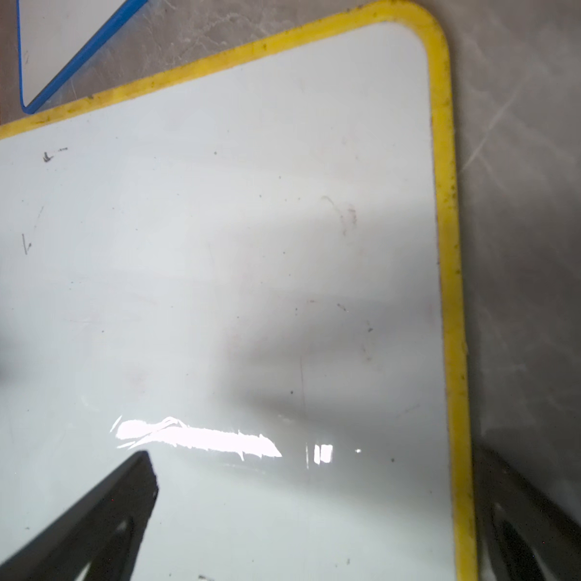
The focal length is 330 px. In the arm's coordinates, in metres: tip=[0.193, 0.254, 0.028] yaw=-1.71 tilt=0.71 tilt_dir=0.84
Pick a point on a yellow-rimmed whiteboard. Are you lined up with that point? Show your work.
Yellow-rimmed whiteboard: pixel (180, 283)
Where the gripper would land if lowered vertically: (353, 437)
Offset right in the image ~ -0.068 m
Offset up in the image ~ 0.047 m
Image right, in the arm's axes = (cos(yaw), sin(yaw)) = (cos(-1.71), sin(-1.71)) = (-0.139, -0.990)
Image up, in the arm's axes = (-sin(yaw), cos(yaw)) = (0.990, -0.139)
Move = offset right * image right + offset up * image up = -0.068 * (-0.139, -0.990) + 0.047 * (0.990, -0.139) = (0.056, 0.061) m
Target = tip + move = (0.193, 0.254) + (0.056, 0.061) = (0.249, 0.315) m
Distance to move = sqrt(0.056**2 + 0.061**2) = 0.083 m
Lined up (within 0.02 m)? 0.083 >= 0.02, so no
